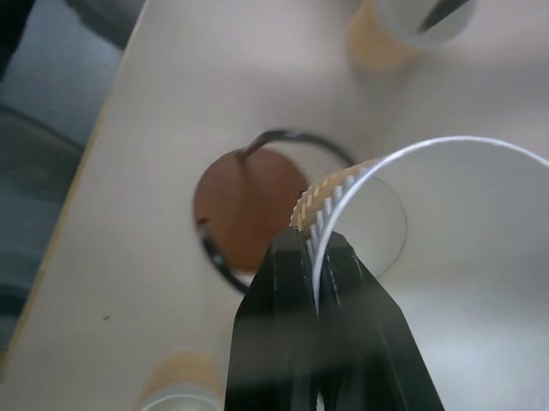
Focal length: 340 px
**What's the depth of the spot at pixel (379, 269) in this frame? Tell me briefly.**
Close to 0.147 meters.

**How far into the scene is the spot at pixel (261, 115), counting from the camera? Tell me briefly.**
Close to 0.293 meters.

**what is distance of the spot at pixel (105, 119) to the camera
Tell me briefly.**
Looks like 0.272 meters.

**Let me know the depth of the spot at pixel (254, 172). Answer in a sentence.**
The depth is 0.290 meters.

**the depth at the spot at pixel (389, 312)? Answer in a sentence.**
It's about 0.063 meters away.

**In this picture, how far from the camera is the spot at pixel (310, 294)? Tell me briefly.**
Roughly 0.064 meters.

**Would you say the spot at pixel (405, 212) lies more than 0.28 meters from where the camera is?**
no

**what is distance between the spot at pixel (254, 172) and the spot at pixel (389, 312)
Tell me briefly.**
0.235 meters or so.

